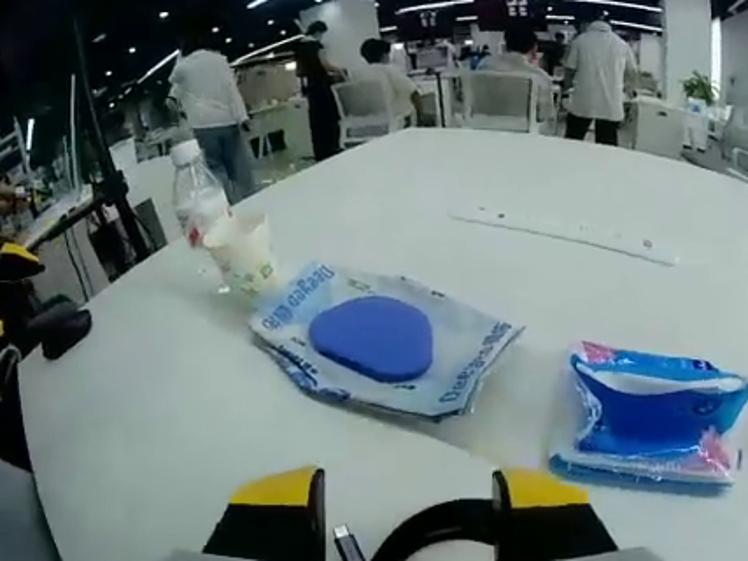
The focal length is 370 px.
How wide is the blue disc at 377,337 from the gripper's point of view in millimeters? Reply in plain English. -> About 98 mm.
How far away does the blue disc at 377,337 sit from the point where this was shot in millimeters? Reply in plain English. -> I'd estimate 283 mm.
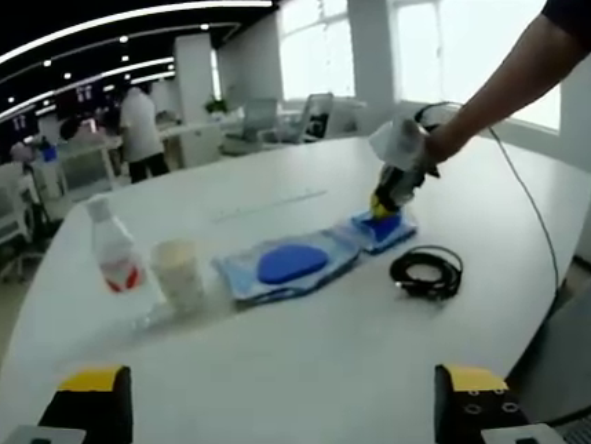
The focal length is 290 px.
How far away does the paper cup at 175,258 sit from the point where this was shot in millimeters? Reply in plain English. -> I'd estimate 339 mm.
